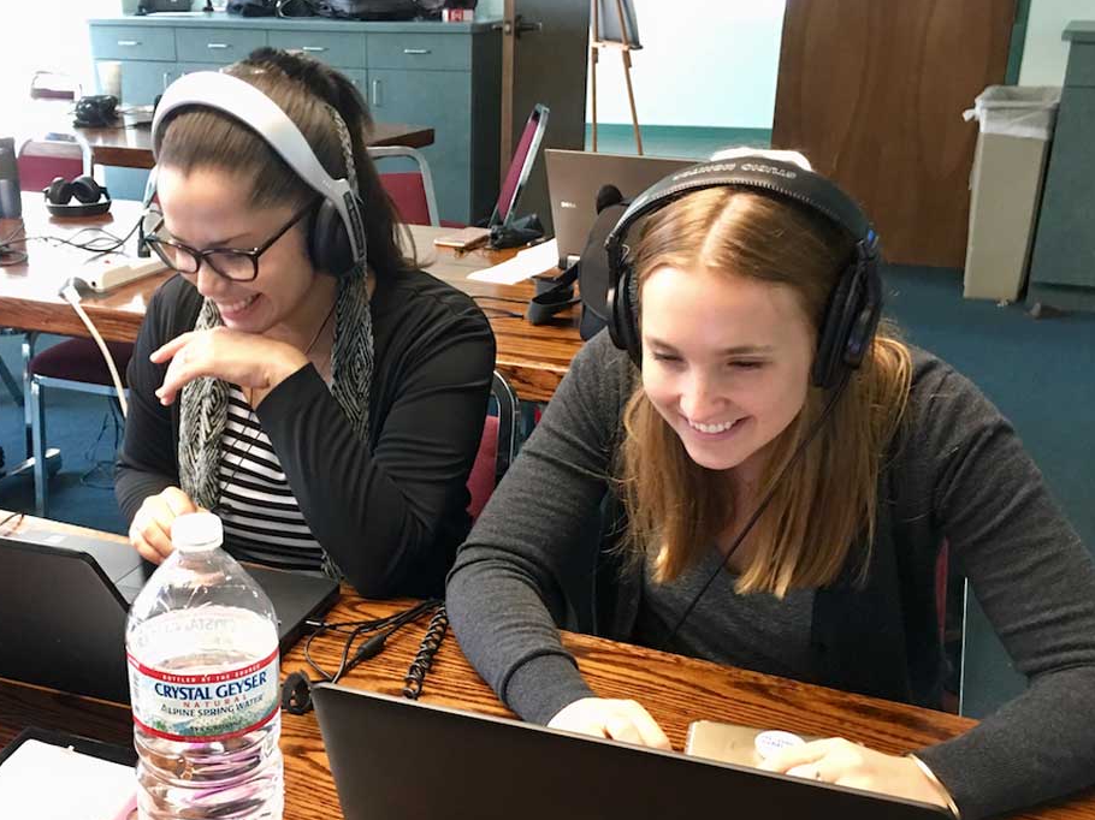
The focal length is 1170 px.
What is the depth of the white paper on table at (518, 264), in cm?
244.3
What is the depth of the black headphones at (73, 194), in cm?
283.8
